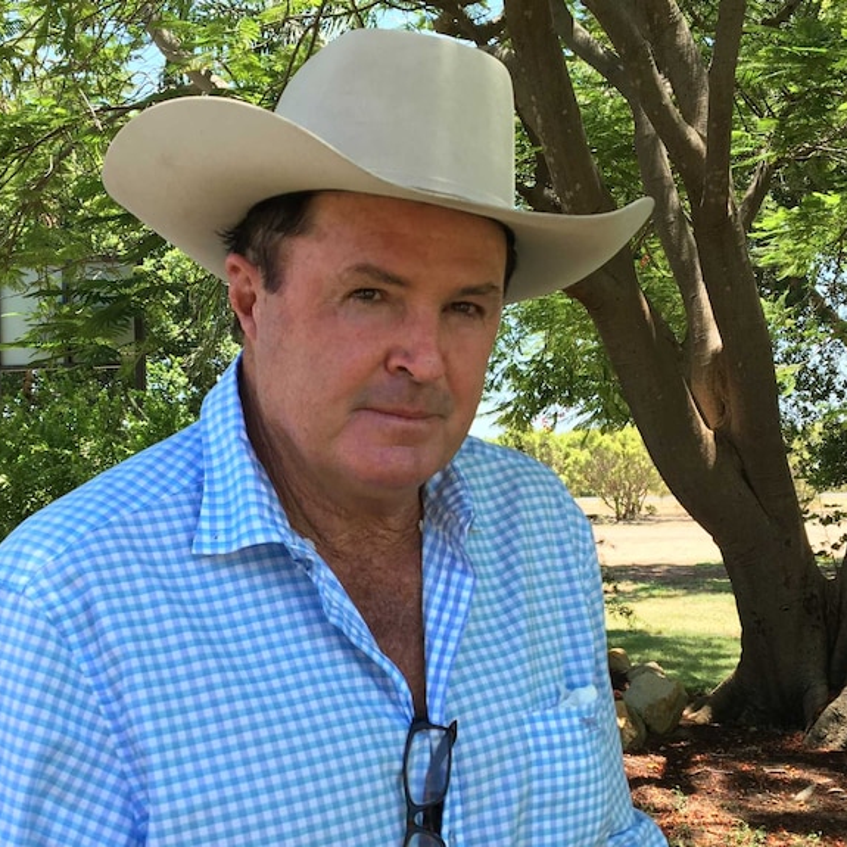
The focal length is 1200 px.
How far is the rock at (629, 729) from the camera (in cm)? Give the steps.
Opposite edges: (622, 699), (633, 751)
Physical size ≈ 30.1 cm
Size in pixels = √((633 − 622)² + (751 − 699)²) = 53 px
Distance from the camera = focal length × physical size / size in pixels = 1200 × 30.1 / 53 = 681.5 cm
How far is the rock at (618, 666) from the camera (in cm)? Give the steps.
Opposite edges: (619, 647), (620, 691)
Physical size ≈ 31.2 cm
Size in pixels = √((620 − 619)² + (691 − 647)²) = 44 px
Distance from the camera = focal length × physical size / size in pixels = 1200 × 31.2 / 44 = 850.9 cm
